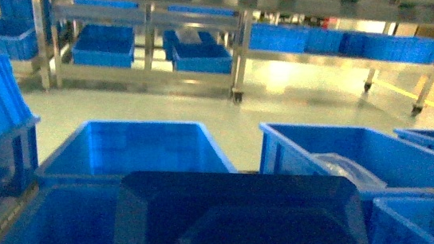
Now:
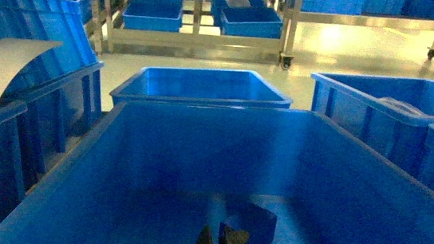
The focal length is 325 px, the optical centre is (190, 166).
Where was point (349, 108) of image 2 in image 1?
[296, 166]
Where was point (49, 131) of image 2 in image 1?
out of view
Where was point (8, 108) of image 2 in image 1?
out of view
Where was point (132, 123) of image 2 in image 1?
[57, 210]
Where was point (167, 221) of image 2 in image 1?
out of view
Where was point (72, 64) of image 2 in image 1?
out of view
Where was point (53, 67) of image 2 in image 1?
out of view
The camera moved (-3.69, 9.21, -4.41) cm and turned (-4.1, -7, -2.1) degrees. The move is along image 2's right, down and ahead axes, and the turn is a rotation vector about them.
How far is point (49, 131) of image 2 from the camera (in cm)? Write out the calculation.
In image 1: out of view, so can't triangulate
Depth by eye: about 62.1 cm
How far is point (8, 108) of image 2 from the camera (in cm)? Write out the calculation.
In image 1: out of view, so can't triangulate
Depth by eye: about 44.1 cm
